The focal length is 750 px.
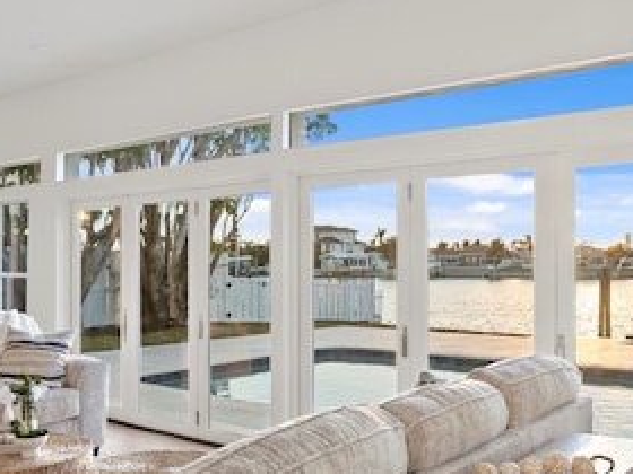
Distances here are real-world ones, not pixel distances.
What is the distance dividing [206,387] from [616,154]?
3.39 m

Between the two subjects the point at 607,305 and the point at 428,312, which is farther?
the point at 428,312

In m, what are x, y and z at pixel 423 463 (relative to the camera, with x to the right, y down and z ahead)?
(0.27, 0.57, 1.86)

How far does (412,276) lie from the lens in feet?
14.7

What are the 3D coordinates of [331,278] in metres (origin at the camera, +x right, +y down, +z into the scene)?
(0.10, 0.27, 4.89)

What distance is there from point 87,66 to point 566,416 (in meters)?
4.99

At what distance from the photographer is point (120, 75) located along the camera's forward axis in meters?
6.15

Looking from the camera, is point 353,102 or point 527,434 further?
point 353,102

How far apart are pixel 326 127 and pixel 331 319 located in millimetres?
1246

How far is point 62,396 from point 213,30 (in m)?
2.63

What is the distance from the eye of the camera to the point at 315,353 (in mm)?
4953

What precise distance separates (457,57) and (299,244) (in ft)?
5.32

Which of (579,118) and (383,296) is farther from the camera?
(383,296)

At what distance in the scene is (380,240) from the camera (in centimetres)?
466

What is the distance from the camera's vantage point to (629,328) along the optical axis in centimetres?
366

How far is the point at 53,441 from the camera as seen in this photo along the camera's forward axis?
3744 millimetres

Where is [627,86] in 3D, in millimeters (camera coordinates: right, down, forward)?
(1526, -735, 3632)

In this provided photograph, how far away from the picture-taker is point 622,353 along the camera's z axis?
368 centimetres

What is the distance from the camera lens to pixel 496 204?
4.12m

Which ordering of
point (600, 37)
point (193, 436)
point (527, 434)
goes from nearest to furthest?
point (527, 434) < point (600, 37) < point (193, 436)

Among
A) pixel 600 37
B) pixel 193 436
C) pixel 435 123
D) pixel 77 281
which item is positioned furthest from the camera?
pixel 77 281

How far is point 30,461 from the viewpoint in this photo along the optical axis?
3.36 metres

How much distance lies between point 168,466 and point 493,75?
8.36ft
